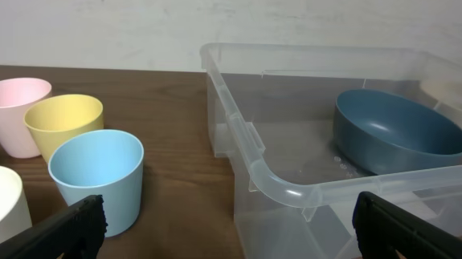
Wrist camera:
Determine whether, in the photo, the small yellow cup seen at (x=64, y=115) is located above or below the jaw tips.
Above.
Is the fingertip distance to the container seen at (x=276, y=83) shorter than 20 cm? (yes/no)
No.
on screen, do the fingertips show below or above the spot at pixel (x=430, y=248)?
Above.
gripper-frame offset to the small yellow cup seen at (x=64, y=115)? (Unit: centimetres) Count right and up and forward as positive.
[-19.3, -6.6, 21.0]
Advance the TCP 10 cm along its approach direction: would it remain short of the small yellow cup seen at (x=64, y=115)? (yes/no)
Yes.
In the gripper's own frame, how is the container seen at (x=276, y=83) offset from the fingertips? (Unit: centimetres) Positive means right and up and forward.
[8.3, -6.6, 32.6]
